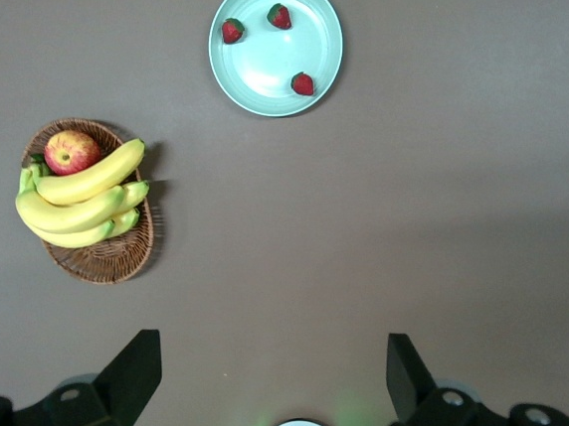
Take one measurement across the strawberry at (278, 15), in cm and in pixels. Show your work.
Actual span ≈ 3.7 cm
Edges: (271, 8), (290, 27)
Span in the image = √((290 - 271)² + (27 - 8)²) = 27 px
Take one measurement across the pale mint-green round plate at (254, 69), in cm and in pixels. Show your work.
Actual span ≈ 19.8 cm
Edges: (209, 45), (342, 45)
Span in the image = 342 - 209 = 133 px
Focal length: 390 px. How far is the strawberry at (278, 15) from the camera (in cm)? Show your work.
Distance = focal length · actual span / span in the image = 390 · 3.7 / 27 = 53.4 cm
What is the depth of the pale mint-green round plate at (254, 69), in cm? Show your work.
Distance = focal length · actual span / span in the image = 390 · 19.8 / 133 = 58.1 cm
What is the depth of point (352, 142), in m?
0.607
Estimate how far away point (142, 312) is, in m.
0.696
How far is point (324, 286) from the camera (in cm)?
65.9
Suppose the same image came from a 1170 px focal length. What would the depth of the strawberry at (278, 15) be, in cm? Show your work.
Distance = focal length · actual span / span in the image = 1170 · 3.7 / 27 = 160.3 cm
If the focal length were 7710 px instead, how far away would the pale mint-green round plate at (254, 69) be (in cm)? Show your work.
Distance = focal length · actual span / span in the image = 7710 · 19.8 / 133 = 1147.8 cm
